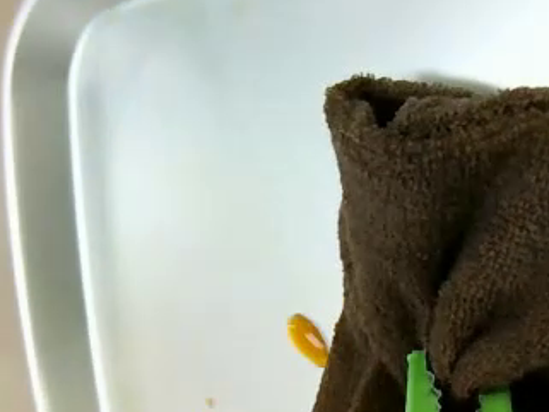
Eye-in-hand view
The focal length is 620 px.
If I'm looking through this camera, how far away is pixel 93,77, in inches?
Pixel 93,77 sits about 9.6 in away.
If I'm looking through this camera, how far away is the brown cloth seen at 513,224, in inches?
The brown cloth seen at 513,224 sits about 4.6 in away.
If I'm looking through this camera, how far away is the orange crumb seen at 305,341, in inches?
The orange crumb seen at 305,341 sits about 7.5 in away.
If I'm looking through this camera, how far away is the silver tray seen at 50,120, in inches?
The silver tray seen at 50,120 sits about 9.9 in away.
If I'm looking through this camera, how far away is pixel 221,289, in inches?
Pixel 221,289 sits about 8.3 in away.
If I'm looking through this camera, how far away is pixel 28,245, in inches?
Pixel 28,245 sits about 9.8 in away.
